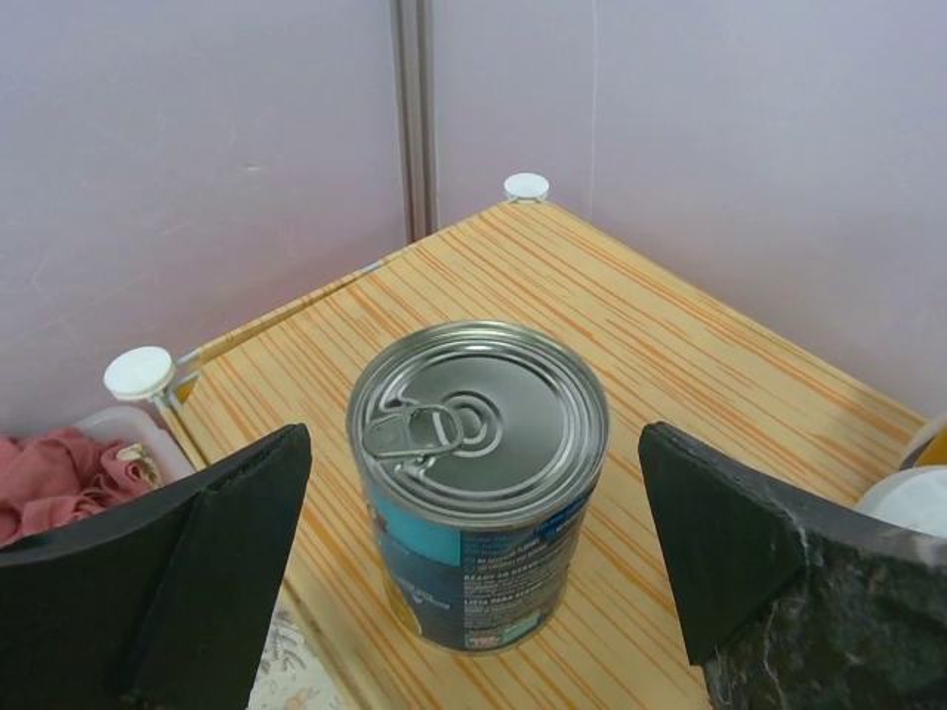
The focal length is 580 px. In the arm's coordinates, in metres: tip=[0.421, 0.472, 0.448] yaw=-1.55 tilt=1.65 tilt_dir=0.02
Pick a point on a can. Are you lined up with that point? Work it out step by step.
Can: at (478, 422)
Going straight down, the gripper lands at: (473, 496)
Error right in the image ~ 0.002 m
Error up in the image ~ 0.027 m
Image right, in the arm's axes = (cos(yaw), sin(yaw)) = (cos(-1.55), sin(-1.55)) = (0.021, -1.000)
Image up, in the arm's axes = (-sin(yaw), cos(yaw)) = (1.000, 0.021)
Move = error right * image right + error up * image up = 0.002 * (0.021, -1.000) + 0.027 * (1.000, 0.021) = (0.027, -0.001) m
Target = tip + move = (0.421, 0.472) + (0.027, -0.001) = (0.448, 0.471) m
Length of the move = sqrt(0.027**2 + (-0.001)**2) = 0.027 m
Lined up (within 0.02 m)? 0.027 >= 0.02, so no
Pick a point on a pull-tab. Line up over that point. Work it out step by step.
Pull-tab: at (389, 437)
Going straight down, the gripper lands at: (473, 496)
Error right in the image ~ -0.027 m
Error up in the image ~ 0.020 m
Image right, in the arm's axes = (cos(yaw), sin(yaw)) = (cos(-1.55), sin(-1.55)) = (0.021, -1.000)
Image up, in the arm's axes = (-sin(yaw), cos(yaw)) = (1.000, 0.021)
Move = error right * image right + error up * image up = -0.027 * (0.021, -1.000) + 0.020 * (1.000, 0.021) = (0.019, 0.027) m
Target = tip + move = (0.421, 0.472) + (0.019, 0.027) = (0.440, 0.499) m
Length of the move = sqrt(0.019**2 + 0.027**2) = 0.033 m
Lined up already (within 0.02 m)? 0.033 >= 0.02, so no
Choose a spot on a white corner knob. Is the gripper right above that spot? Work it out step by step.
White corner knob: at (139, 373)
Going straight down, the gripper lands at: (473, 496)
Error right in the image ~ -0.188 m
Error up in the image ~ 0.131 m
Image right, in the arm's axes = (cos(yaw), sin(yaw)) = (cos(-1.55), sin(-1.55)) = (0.021, -1.000)
Image up, in the arm's axes = (-sin(yaw), cos(yaw)) = (1.000, 0.021)
Move = error right * image right + error up * image up = -0.188 * (0.021, -1.000) + 0.131 * (1.000, 0.021) = (0.127, 0.191) m
Target = tip + move = (0.421, 0.472) + (0.127, 0.191) = (0.548, 0.663) m
Length of the move = sqrt(0.127**2 + 0.191**2) = 0.229 m
Lined up (within 0.02 m)? 0.229 >= 0.02, so no
